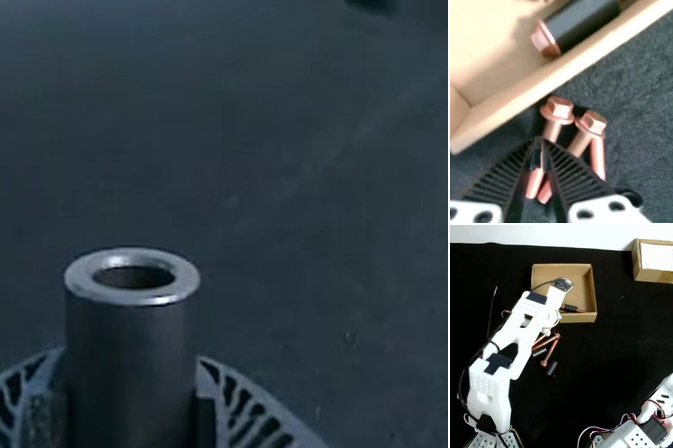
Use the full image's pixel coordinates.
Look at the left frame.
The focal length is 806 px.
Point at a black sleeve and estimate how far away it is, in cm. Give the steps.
Location: (131, 337)
Opposite edges: (62, 381), (194, 387)
Apparent span = √((194 − 62)² + (387 − 381)²) = 132 px
Physical span ≈ 2.0 cm
Depth = focal length × physical span ÷ apparent span = 806 × 2.0 ÷ 132 = 12.2 cm
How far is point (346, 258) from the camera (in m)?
0.31
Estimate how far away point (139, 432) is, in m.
0.12
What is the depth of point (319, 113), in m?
0.40
